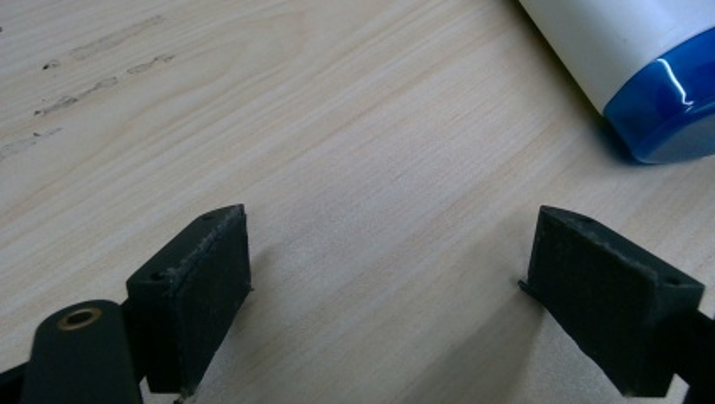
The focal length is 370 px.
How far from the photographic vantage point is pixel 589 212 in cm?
11.6

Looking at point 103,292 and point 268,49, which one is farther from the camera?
point 268,49

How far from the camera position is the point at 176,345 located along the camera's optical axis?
0.061 m

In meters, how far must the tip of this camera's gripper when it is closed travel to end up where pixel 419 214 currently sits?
0.010

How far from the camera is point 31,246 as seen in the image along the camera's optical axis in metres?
0.109

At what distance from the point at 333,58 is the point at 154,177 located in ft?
0.264

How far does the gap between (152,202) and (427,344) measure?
9.4 cm

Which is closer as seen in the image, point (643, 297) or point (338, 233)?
point (643, 297)

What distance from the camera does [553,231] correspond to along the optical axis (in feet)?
0.272

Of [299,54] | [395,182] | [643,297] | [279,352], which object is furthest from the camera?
[299,54]

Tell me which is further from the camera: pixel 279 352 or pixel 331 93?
pixel 331 93

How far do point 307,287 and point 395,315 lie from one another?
1.02 inches

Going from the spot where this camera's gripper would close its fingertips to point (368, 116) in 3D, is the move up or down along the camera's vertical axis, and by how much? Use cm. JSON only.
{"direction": "up", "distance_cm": 3.8}

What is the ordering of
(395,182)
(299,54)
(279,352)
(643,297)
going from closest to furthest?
(643,297) → (279,352) → (395,182) → (299,54)

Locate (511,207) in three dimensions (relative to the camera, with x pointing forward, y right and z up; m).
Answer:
(0.116, 0.049, -0.002)

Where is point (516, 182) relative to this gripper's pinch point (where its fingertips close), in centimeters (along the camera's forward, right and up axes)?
(0.7, 4.3, 1.4)

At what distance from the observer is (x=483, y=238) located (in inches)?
4.38

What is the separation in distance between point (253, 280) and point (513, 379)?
0.245 feet

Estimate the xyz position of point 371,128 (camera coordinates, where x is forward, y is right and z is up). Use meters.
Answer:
(0.130, 0.005, 0.026)

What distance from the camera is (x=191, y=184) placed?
11.9 centimetres

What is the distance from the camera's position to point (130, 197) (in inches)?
4.60

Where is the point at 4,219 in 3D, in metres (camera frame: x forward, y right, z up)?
(0.113, -0.110, -0.005)

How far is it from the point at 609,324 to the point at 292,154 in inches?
3.86

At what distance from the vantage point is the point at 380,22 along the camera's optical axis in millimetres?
158

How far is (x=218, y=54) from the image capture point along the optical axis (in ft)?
0.485

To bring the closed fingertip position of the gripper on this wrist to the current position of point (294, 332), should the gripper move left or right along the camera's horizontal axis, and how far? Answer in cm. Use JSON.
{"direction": "left", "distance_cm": 2.7}

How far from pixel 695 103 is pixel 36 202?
20.1 centimetres
